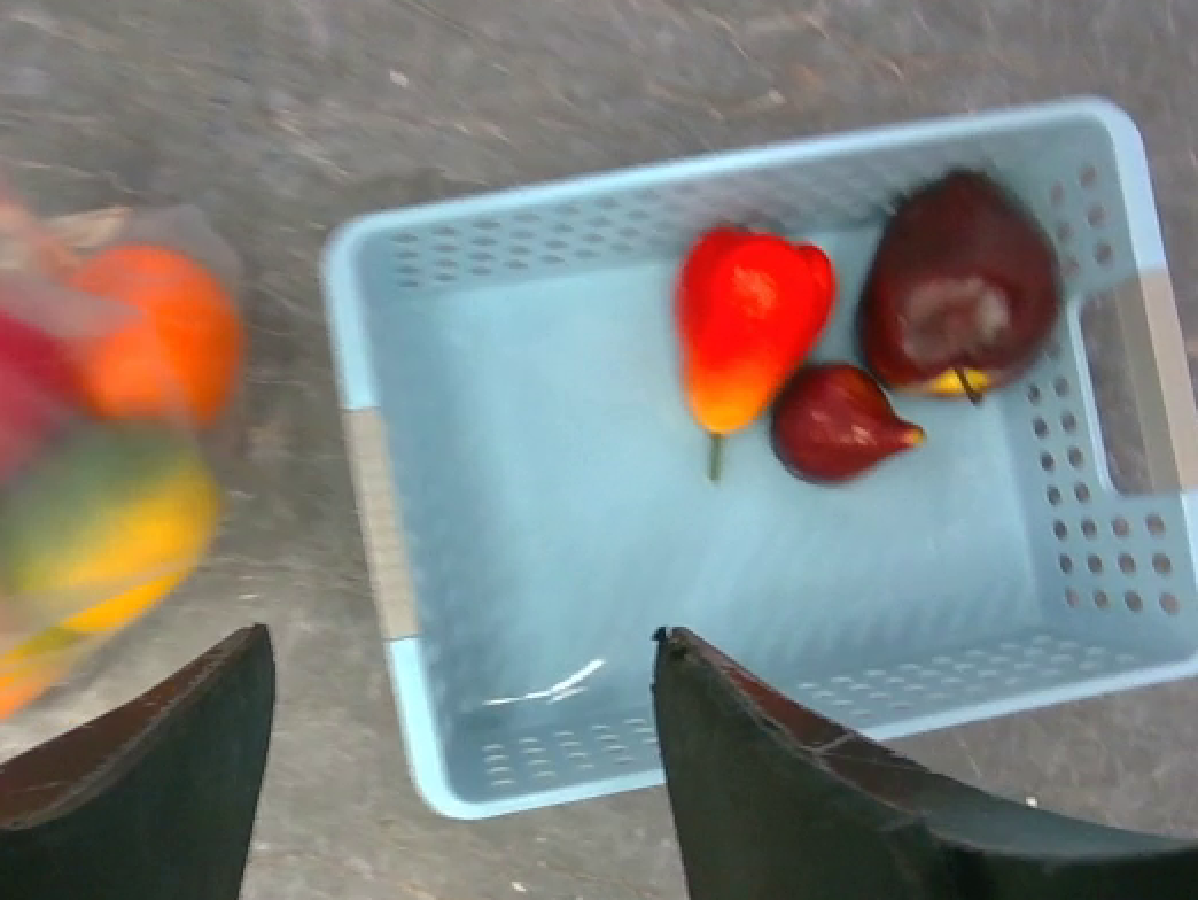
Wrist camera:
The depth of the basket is 39.5 centimeters.
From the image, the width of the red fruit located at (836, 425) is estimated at 4.7 centimeters.
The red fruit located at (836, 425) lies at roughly 35.4 centimeters from the camera.
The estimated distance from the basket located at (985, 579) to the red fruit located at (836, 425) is 11.3 centimeters.
